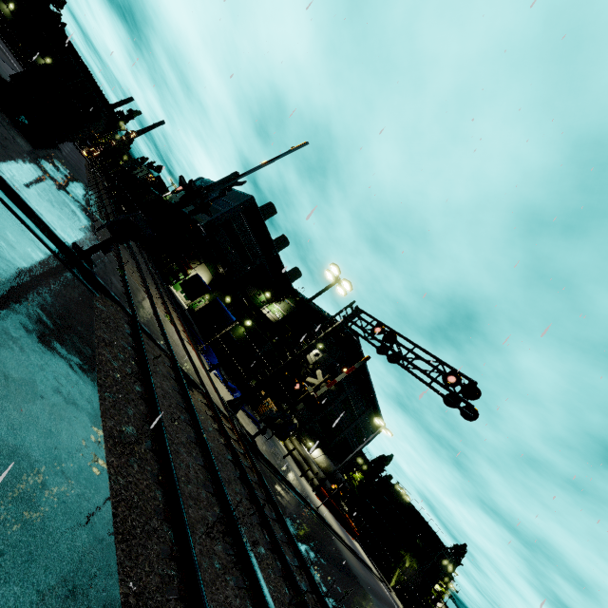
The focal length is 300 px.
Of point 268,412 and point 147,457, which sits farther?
point 268,412

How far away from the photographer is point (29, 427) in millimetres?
3283

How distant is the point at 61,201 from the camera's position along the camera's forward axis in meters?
10.6

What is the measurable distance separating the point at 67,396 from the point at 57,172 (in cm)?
1850

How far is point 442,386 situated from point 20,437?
1277 centimetres

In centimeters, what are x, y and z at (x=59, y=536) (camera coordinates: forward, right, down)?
(279, -224, 213)

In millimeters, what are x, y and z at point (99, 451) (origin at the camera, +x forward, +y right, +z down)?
(4105, -2765, 1995)

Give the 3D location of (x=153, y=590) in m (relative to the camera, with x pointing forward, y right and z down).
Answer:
(3.29, -1.63, 3.10)

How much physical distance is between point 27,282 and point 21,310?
1019mm

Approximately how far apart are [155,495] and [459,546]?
3494 inches

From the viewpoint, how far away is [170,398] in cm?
802

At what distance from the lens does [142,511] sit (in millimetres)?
3979

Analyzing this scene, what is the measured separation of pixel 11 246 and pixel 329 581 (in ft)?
49.3

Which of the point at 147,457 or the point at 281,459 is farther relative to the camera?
the point at 281,459

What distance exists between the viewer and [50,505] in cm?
291

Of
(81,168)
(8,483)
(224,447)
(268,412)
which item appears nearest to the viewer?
(8,483)

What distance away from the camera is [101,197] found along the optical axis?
24891 mm

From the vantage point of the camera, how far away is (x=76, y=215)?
1155cm

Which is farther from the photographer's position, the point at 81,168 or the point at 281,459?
the point at 81,168

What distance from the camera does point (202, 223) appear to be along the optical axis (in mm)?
38375

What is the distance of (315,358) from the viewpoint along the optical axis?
37.7 m

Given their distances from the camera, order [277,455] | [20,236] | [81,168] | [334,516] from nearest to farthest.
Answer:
[20,236] → [277,455] → [81,168] → [334,516]

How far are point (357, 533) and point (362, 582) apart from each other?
2315 cm
